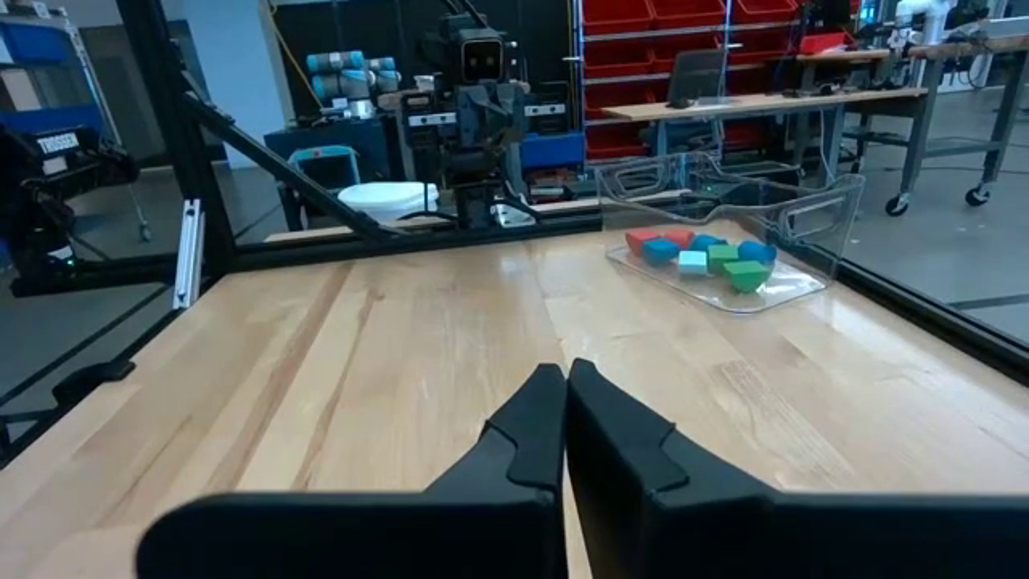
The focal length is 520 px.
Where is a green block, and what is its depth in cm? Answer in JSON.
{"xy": [748, 274], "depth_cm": 51.9}
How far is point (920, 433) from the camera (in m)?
0.326
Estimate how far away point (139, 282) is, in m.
0.734
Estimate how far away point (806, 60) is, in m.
3.631
